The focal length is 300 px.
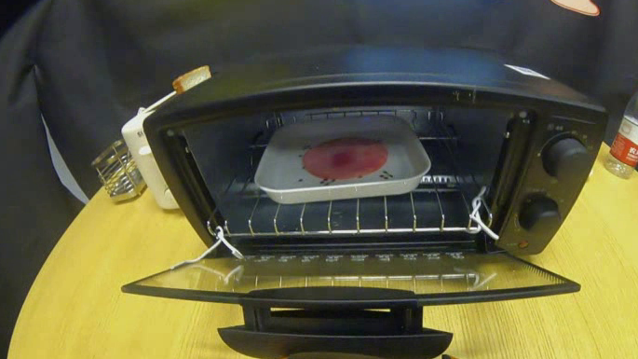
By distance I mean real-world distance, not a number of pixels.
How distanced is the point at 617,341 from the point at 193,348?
359mm

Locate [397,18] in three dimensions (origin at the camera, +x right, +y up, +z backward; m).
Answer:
(0.137, 0.405, -0.532)

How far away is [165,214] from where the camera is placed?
0.340 meters

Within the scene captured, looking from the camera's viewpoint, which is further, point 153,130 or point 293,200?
point 293,200

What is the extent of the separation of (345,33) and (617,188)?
0.612 metres

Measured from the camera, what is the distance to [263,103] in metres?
0.149

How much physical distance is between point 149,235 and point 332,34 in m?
0.541

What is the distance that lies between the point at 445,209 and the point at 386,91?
0.422 feet

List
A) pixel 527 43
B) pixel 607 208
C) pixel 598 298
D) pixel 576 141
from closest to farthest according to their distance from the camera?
pixel 576 141 < pixel 598 298 < pixel 607 208 < pixel 527 43

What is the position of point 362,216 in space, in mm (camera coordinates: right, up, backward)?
(32, -31, -218)

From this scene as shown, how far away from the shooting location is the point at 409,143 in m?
0.295

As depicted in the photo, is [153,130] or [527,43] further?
[527,43]

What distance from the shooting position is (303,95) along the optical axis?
5.69 inches

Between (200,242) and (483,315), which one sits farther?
(200,242)

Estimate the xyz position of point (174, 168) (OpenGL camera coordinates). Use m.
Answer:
(-0.095, 0.013, -0.182)

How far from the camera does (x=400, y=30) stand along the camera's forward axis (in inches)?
21.52

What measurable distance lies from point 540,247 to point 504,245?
0.041 meters

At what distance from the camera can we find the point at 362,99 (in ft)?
0.463

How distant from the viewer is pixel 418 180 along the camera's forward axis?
0.760 ft

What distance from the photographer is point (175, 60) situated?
23.94 inches

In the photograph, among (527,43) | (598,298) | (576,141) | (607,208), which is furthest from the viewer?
(527,43)

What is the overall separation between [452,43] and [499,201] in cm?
54.1

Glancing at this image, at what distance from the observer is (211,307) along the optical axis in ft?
0.704
